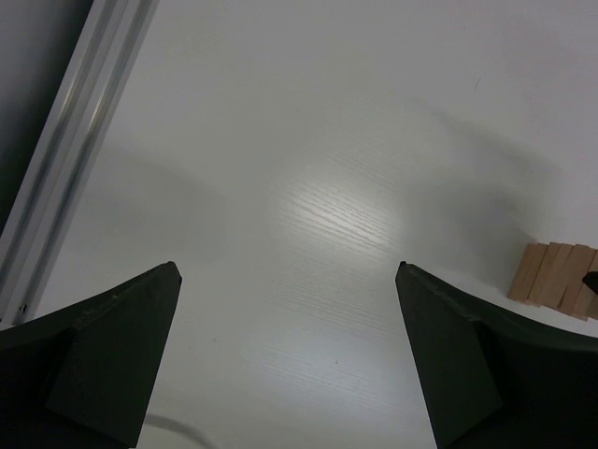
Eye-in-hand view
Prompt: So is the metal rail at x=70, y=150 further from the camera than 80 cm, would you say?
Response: No

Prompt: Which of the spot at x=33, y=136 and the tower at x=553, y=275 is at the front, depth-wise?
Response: The spot at x=33, y=136

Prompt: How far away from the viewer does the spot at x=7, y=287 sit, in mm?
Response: Approx. 350 mm

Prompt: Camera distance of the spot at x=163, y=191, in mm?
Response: Approx. 357 mm

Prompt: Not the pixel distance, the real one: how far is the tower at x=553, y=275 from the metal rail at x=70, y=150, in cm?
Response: Approx. 52.3 cm

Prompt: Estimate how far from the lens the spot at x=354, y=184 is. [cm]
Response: Approx. 39.8 cm

